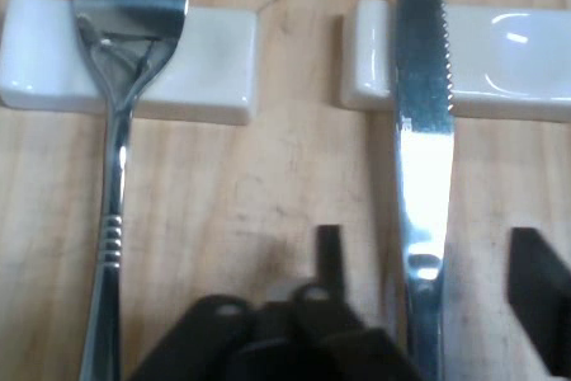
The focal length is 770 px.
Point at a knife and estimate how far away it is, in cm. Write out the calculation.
Pixel: (420, 116)
Edge pixels: (395, 138), (453, 137)
Apparent size = sqrt((453 - 395)^2 + (138 - 137)^2) = 58 px
Actual size: about 1.7 cm
Depth = focal length * actual size / apparent size = 770 * 1.7 / 58 = 22.6 cm
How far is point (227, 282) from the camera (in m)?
0.224
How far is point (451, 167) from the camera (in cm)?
22.5
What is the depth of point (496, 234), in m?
0.234
